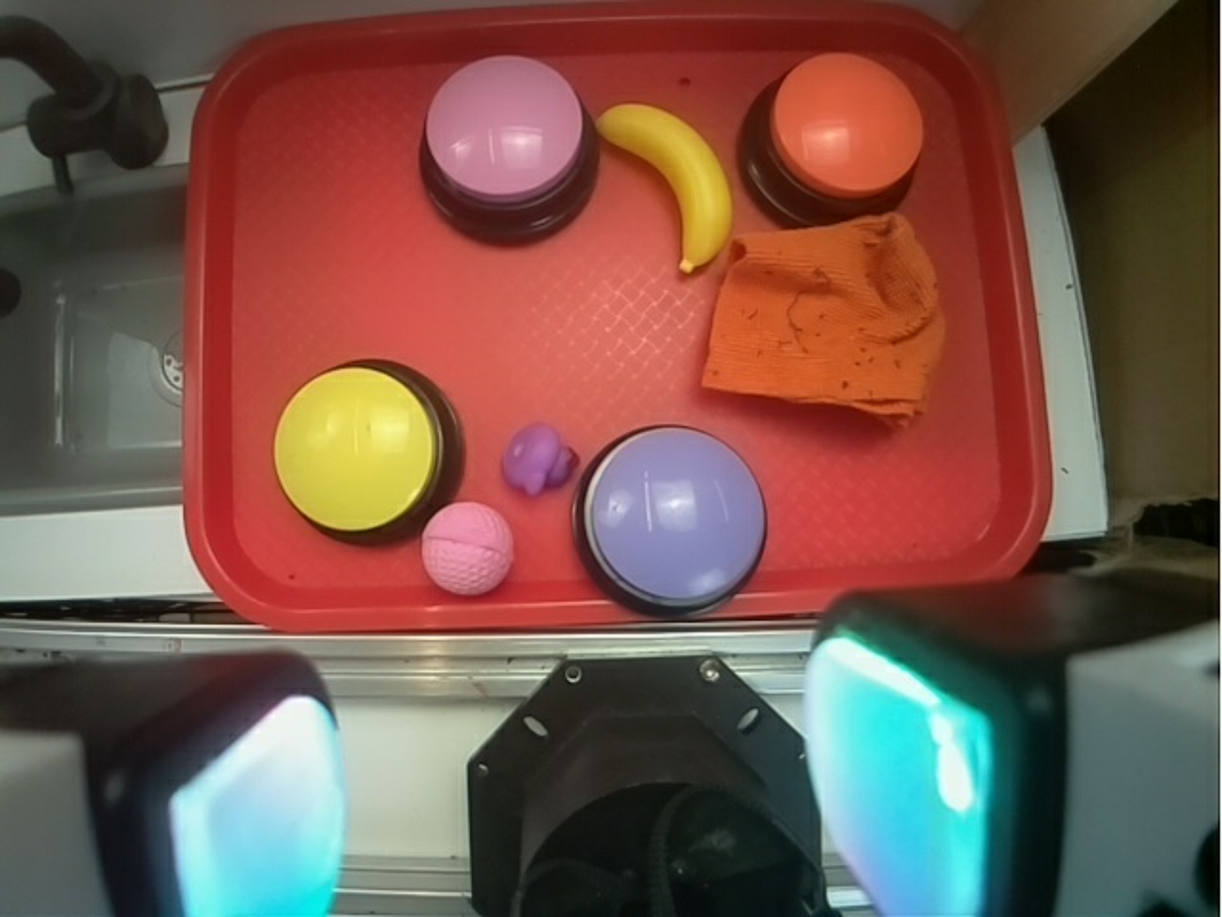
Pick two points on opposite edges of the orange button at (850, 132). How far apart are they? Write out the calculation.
Real size: about 7.2 cm
Opposite edges: (790, 72), (898, 180)
Apparent size = sqrt((898 - 790)^2 + (180 - 72)^2) = 153 px
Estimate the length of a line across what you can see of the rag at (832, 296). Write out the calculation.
Real size: about 8.5 cm
Opposite edges: (815, 403), (845, 222)
Apparent size = sqrt((845 - 815)^2 + (403 - 222)^2) = 183 px
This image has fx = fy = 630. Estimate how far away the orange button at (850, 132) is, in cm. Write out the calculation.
Distance from the camera = focal length * real size / apparent size = 630 * 7.2 / 153 = 29.6 cm
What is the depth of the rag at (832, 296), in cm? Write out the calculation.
Distance from the camera = focal length * real size / apparent size = 630 * 8.5 / 183 = 29.3 cm
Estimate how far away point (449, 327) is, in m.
0.311
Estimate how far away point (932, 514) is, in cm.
30.3
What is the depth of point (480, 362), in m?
0.310
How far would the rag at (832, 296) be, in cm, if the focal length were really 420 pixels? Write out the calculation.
Distance from the camera = focal length * real size / apparent size = 420 * 8.5 / 183 = 19.5 cm
